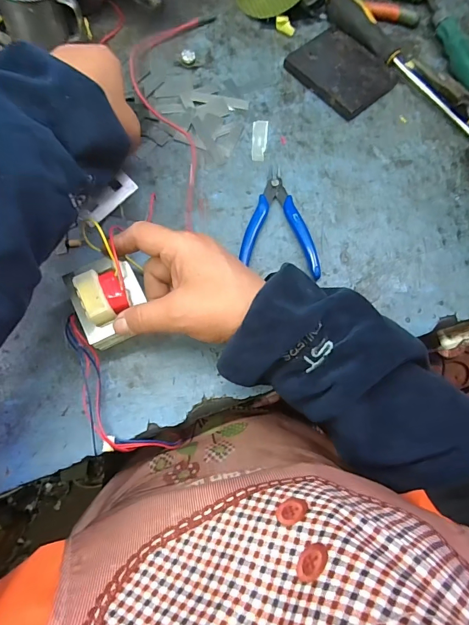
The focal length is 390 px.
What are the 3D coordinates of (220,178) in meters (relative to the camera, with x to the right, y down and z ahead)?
(-0.015, -0.143, 0.413)

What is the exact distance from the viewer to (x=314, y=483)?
22.1 centimetres

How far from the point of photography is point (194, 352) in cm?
36.2

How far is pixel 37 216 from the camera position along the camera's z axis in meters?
0.25

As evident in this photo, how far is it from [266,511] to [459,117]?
0.45m

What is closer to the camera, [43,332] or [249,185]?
[43,332]

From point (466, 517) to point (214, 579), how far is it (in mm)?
201

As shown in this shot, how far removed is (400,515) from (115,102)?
363 mm

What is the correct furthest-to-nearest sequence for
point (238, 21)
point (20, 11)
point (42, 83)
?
point (238, 21), point (20, 11), point (42, 83)

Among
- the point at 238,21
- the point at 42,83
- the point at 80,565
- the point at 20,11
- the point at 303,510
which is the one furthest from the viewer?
the point at 238,21

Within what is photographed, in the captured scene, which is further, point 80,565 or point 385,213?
point 385,213

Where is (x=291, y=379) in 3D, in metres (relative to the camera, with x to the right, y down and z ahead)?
(0.044, 0.052, 0.299)

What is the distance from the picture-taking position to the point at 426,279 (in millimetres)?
387

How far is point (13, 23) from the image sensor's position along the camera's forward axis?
1.370 feet

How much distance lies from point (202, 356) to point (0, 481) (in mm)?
202

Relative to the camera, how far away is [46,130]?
24.7 centimetres

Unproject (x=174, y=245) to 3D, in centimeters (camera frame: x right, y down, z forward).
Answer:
(-4.6, -5.1, 29.7)

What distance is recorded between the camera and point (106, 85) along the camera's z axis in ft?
1.03

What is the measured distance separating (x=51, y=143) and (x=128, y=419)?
229 millimetres

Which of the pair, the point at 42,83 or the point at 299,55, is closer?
the point at 42,83

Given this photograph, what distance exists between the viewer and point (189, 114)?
0.43 m

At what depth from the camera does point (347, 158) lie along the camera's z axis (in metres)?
0.42

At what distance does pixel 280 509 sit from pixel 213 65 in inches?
18.62
